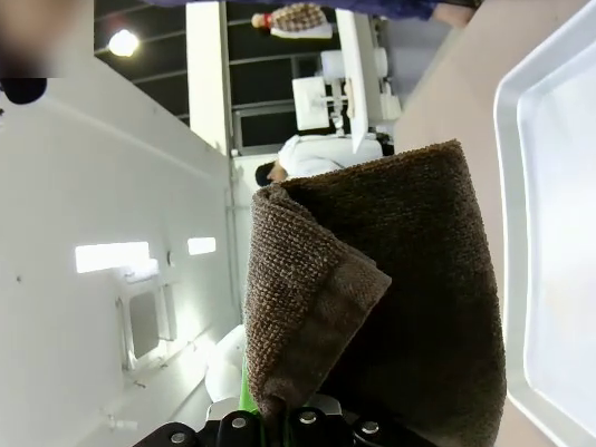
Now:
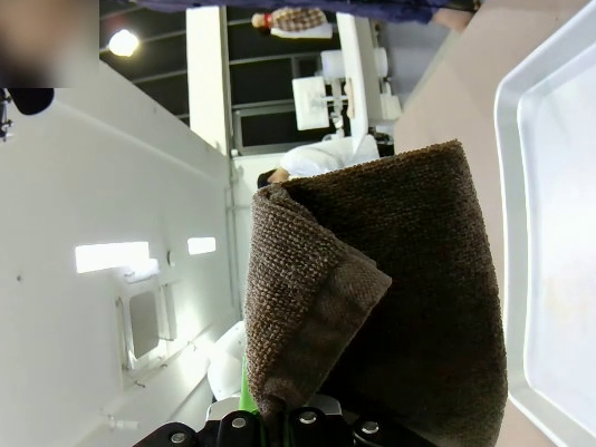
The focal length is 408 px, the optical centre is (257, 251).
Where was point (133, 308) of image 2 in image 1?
[133, 308]
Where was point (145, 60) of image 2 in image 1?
[145, 60]
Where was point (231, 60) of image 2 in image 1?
[231, 60]
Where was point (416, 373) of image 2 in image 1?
[414, 376]
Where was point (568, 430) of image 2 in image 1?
[568, 431]
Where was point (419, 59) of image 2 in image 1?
[419, 59]
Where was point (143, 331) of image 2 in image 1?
[143, 332]
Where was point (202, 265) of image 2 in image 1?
[202, 266]
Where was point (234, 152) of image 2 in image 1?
[235, 152]
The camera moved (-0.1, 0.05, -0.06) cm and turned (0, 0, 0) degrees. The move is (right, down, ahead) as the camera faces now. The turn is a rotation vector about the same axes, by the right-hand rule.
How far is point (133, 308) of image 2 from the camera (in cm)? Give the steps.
Match in image 1: (133, 308)
Lens distortion: small
With the camera's turn undone = (133, 308) rotated by (0, 0, 0) degrees = (133, 308)
Parallax in x = 133 - 133 = 0 px, too small to triangulate
Estimated depth: about 314.9 cm
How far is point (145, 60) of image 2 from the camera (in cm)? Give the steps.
Match in image 1: (145, 60)
Lens distortion: too large to triangulate
Estimated depth: about 544.1 cm
